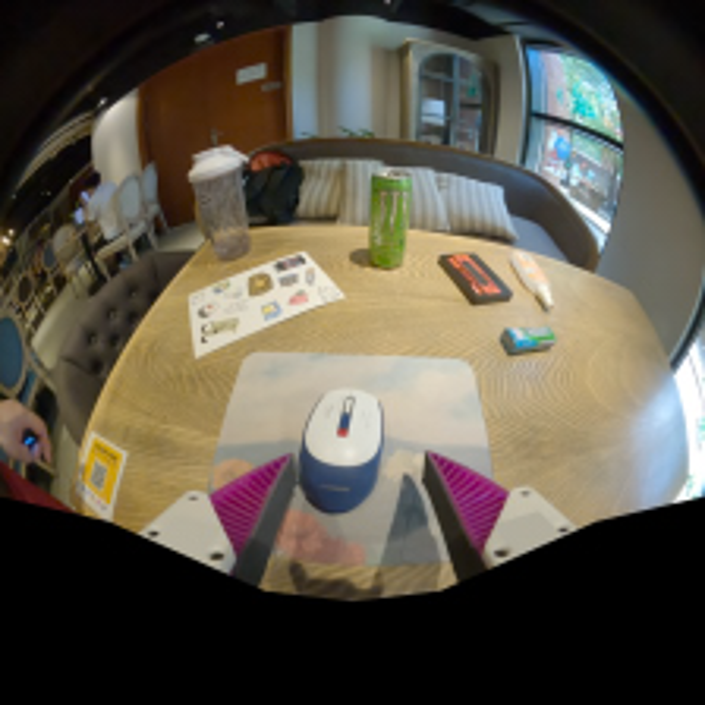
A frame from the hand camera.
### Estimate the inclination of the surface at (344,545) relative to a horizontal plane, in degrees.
1°.

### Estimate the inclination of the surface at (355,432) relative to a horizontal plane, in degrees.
20°.

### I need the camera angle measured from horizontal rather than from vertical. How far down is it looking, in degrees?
50°.

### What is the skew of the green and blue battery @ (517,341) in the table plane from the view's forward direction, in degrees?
90°.

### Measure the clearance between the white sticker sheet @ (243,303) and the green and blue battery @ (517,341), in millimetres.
221mm.

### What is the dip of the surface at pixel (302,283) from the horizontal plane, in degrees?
1°.

